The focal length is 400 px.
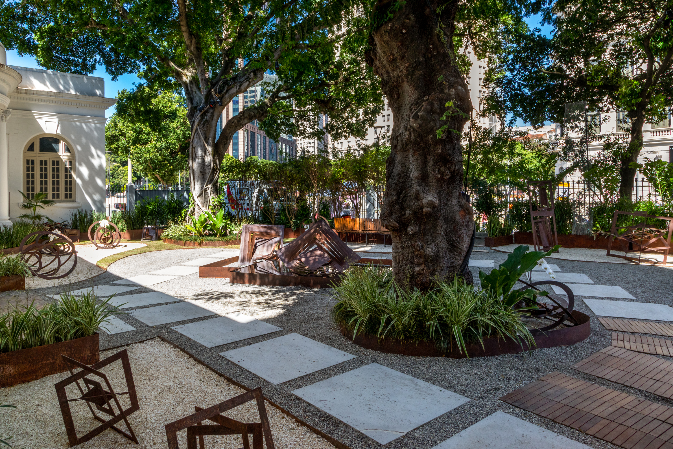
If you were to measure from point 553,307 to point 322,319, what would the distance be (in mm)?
2596

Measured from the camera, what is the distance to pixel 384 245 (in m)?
12.0

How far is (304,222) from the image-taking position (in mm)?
14852

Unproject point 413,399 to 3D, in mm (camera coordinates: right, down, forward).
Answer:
(532, 1201, 2734)

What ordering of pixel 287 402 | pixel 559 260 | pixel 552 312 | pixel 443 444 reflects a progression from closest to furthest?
1. pixel 443 444
2. pixel 287 402
3. pixel 552 312
4. pixel 559 260

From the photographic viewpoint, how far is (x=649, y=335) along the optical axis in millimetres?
4047

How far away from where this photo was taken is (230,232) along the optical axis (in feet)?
45.5

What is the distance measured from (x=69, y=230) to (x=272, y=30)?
9.05 meters

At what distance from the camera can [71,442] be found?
2.24 m

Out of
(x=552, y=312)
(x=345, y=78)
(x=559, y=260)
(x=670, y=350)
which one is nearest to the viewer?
(x=670, y=350)

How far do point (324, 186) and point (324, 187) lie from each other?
0.11 feet

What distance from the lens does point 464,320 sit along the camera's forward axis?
136 inches

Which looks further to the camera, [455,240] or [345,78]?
[345,78]

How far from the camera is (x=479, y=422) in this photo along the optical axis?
7.95ft

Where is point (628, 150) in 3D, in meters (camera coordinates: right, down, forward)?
(9.15, -2.32, 12.45)

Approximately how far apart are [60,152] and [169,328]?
14.5m

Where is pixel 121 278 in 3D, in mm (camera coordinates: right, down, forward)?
(-4069, 1019, 7500)

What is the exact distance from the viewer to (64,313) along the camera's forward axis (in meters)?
3.53

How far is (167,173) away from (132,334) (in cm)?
3457

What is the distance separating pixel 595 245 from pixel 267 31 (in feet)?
34.5

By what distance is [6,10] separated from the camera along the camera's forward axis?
12.7m

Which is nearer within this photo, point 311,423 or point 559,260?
point 311,423

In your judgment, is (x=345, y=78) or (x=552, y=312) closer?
(x=552, y=312)
